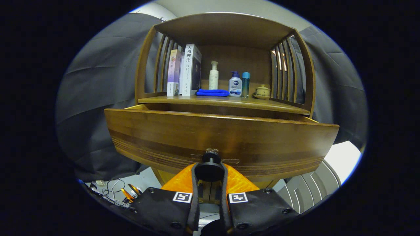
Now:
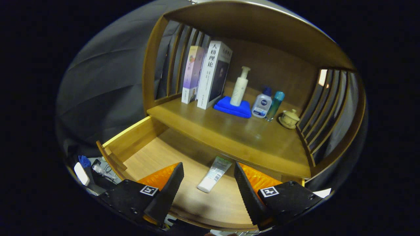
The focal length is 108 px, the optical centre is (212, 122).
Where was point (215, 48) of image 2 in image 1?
[190, 48]
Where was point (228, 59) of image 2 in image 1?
[200, 60]
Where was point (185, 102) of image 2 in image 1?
[171, 94]
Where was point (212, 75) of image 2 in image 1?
[191, 68]
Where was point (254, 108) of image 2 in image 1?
[230, 90]
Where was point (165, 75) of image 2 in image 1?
hidden
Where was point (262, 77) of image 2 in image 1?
[228, 70]
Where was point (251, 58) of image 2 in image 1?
[216, 57]
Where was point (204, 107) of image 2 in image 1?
[188, 94]
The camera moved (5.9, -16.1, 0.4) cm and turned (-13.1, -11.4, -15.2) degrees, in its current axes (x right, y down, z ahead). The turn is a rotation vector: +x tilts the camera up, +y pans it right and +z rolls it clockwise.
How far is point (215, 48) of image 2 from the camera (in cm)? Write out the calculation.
In image 1: (190, 48)
Lens distortion: too large to triangulate
Depth ≈ 23.8 cm
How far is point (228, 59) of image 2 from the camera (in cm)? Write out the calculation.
In image 1: (200, 60)
Lens distortion: too large to triangulate
Depth ≈ 33.7 cm
